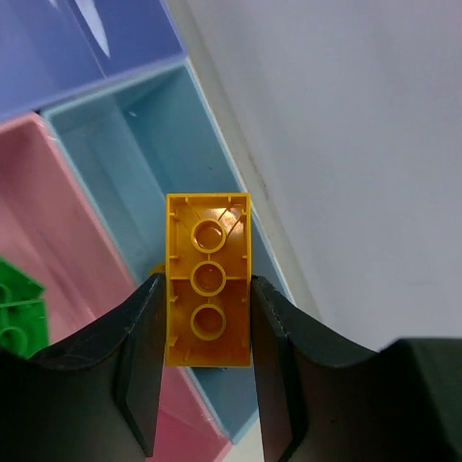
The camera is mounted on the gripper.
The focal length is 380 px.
Do you need to move left to be aligned with the pink tray at (19, 204)?

Yes

Figure out the distance from the fingertips to the blue tray at (139, 140). Roughly is fine. Spell it out.

One hundred thirteen millimetres

The pink tray at (19, 204): how far in front of the fingers, along the direction the hand points? Roughly is fine. Spell it out.

Forty-nine millimetres

